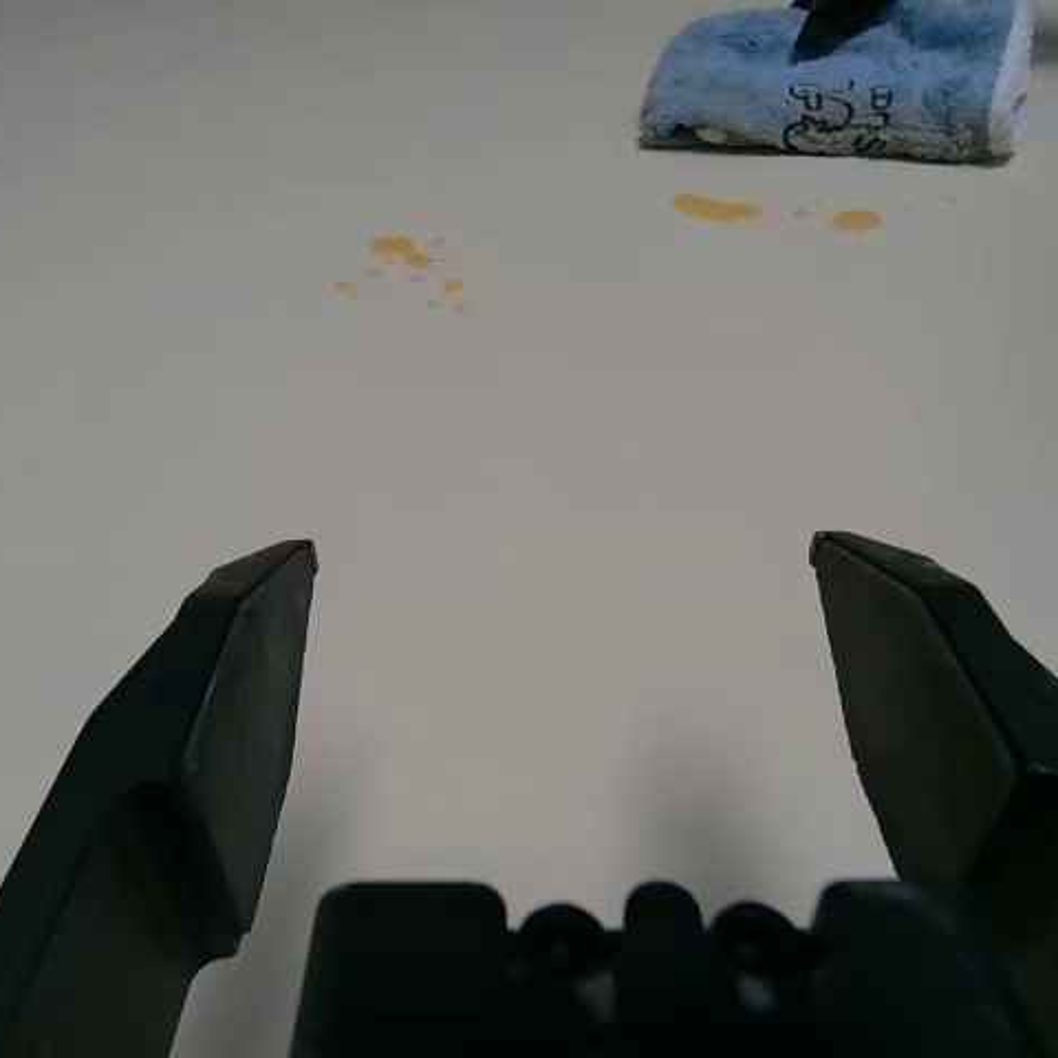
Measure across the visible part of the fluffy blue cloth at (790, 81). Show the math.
Physical size ≈ 16.4 cm
Opposite edges: (651, 81), (1026, 81)
Apparent size = 1026 - 651 = 375 px
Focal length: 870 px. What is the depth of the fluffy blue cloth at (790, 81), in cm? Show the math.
Depth = focal length · physical size / apparent size = 870 · 16.4 / 375 = 38.0 cm
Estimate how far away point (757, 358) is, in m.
0.28
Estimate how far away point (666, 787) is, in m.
0.17
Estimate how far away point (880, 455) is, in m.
0.24
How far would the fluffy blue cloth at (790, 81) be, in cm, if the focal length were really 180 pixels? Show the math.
Depth = focal length · physical size / apparent size = 180 · 16.4 / 375 = 7.9 cm
